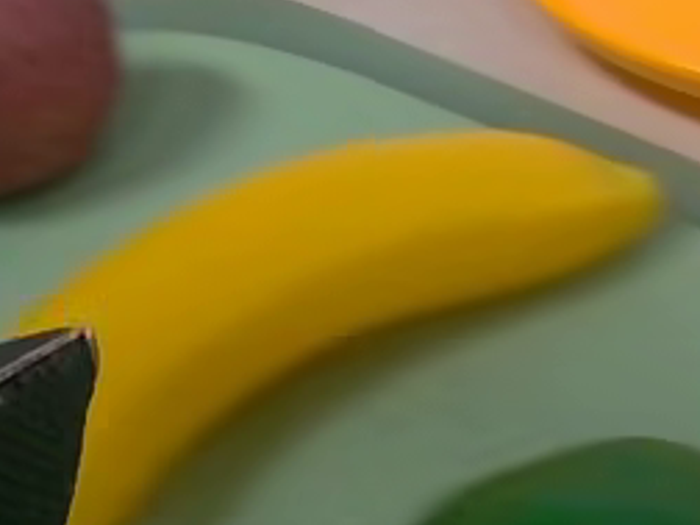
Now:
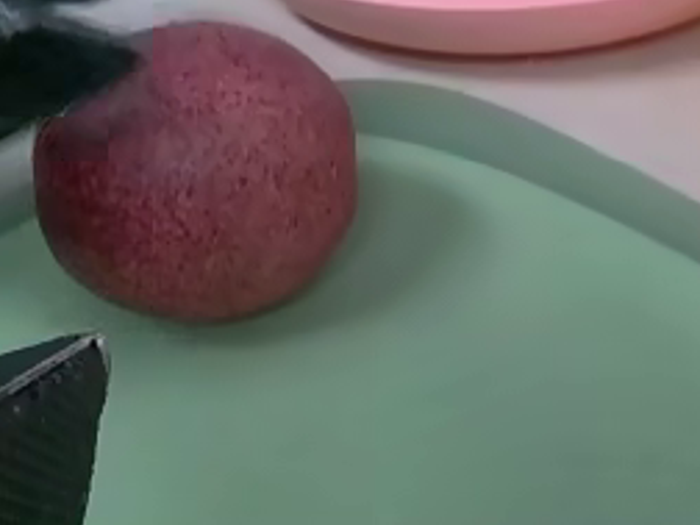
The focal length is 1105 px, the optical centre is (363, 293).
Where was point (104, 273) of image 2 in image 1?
out of view
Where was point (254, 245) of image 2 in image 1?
[22, 120]
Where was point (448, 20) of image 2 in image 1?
out of view
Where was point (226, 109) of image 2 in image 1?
out of view
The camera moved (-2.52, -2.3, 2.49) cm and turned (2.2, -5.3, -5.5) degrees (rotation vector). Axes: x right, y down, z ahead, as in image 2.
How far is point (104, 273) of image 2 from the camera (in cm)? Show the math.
Match in image 1: out of view, so can't triangulate
Depth ≈ 21.2 cm
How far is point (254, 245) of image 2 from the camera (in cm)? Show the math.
Match in image 1: (22, 120)
Lens distortion: small
With the camera's turn undone = (22, 120) rotated by (-2.2, 5.3, 5.5) degrees = (148, 141)
Parallax in x = 148 - 254 = -106 px
Pixels from centre = 148 - 363 = -215 px
Depth = (focal length · move right - pixels from centre · move ahead) / parallax = (1105 · (-2.52) - (-215) · 2.49) / (-106) = (-2784.6 - (-535.35)) / (-106) = -2249.25 / (-106) = 21.2 cm
